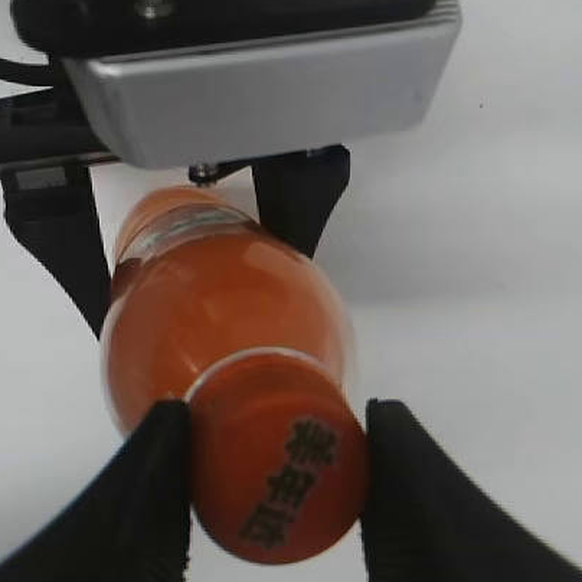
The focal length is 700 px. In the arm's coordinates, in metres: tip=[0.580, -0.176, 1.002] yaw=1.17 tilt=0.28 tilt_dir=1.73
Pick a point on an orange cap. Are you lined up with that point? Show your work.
Orange cap: at (280, 474)
Going straight down, the gripper lands at: (280, 460)
Gap right in the image: about -0.004 m
Gap up in the image: about 0.006 m
Image right, in the arm's axes = (cos(yaw), sin(yaw)) = (cos(1.17), sin(1.17)) = (0.390, 0.921)
Image up, in the arm's axes = (-sin(yaw), cos(yaw)) = (-0.921, 0.390)
Move = gap right * image right + gap up * image up = -0.004 * (0.390, 0.921) + 0.006 * (-0.921, 0.390) = (-0.007, -0.001) m
New position = tip + move = (0.580, -0.176) + (-0.007, -0.001) = (0.573, -0.177) m
Distance to move = sqrt((-0.007)^2 + (-0.001)^2) = 0.007 m
Lined up (within 0.02 m)? 0.007 < 0.02, so yes
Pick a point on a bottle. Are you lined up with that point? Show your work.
Bottle: at (225, 309)
Going straight down, the gripper lands at: (280, 460)
Gap right in the image: about -0.004 m
Gap up in the image: about 0.020 m
Image right, in the arm's axes = (cos(yaw), sin(yaw)) = (cos(1.17), sin(1.17)) = (0.390, 0.921)
Image up, in the arm's axes = (-sin(yaw), cos(yaw)) = (-0.921, 0.390)
Move = gap right * image right + gap up * image up = -0.004 * (0.390, 0.921) + 0.020 * (-0.921, 0.390) = (-0.020, 0.004) m
New position = tip + move = (0.580, -0.176) + (-0.020, 0.004) = (0.560, -0.172) m
Distance to move = sqrt((-0.020)^2 + 0.004^2) = 0.02040 m
Lined up (within 0.02 m)? 0.02040 >= 0.02, so no
